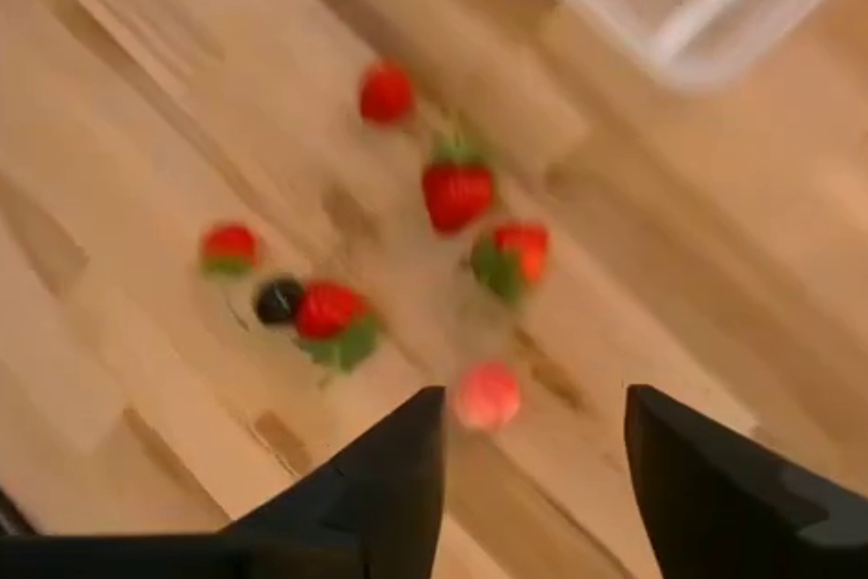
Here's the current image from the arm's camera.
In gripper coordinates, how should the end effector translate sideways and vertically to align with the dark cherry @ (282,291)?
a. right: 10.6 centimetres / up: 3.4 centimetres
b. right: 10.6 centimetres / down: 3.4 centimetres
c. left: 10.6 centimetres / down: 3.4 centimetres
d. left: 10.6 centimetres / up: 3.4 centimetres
c
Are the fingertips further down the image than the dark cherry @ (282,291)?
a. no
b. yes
b
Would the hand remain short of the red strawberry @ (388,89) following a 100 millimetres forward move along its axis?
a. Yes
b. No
a
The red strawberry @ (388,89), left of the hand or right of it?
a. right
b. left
b
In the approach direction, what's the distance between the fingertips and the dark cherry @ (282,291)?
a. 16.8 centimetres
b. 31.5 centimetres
a
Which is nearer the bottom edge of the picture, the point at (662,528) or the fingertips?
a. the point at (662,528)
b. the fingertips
a
